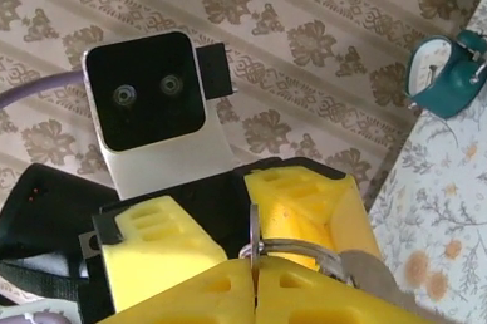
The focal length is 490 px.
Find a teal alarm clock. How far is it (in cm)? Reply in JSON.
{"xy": [447, 69], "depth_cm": 53.1}
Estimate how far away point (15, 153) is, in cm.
67.4
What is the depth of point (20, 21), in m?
0.64
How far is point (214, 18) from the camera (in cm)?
67.3
